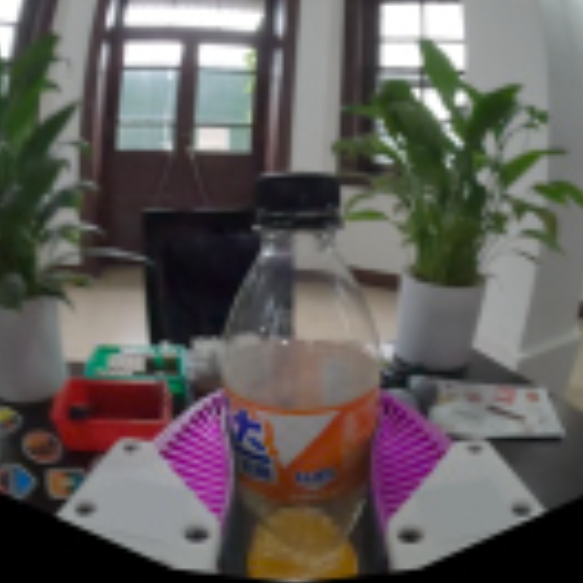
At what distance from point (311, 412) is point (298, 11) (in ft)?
12.305

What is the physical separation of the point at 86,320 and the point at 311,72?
2787 millimetres

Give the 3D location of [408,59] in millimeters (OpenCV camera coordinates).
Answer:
(1109, -2135, 3020)

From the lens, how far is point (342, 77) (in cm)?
315.4

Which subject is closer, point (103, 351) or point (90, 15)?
point (103, 351)

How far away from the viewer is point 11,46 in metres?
2.223

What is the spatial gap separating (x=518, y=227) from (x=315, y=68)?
8.852 feet

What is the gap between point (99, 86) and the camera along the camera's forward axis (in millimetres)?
2742

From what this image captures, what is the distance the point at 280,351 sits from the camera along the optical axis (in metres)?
0.106

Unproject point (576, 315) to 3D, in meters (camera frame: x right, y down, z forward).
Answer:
(1.194, 0.155, 1.299)

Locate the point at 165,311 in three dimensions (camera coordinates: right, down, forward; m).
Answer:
(-0.329, 0.059, 0.980)

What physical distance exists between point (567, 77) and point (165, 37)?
133.13 inches

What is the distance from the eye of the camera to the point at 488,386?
57.8 centimetres

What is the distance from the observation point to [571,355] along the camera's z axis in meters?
1.316

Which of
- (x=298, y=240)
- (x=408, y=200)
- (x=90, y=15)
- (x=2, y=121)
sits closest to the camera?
(x=298, y=240)

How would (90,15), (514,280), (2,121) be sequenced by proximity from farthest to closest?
(90,15) → (514,280) → (2,121)

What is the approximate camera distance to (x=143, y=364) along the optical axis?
20.69 inches

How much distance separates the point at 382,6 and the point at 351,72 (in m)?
0.868

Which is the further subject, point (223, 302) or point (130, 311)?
point (130, 311)

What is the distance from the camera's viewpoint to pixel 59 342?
0.494m

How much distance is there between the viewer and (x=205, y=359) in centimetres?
52.6

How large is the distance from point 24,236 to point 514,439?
0.702 m

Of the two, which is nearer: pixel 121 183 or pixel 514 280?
pixel 514 280
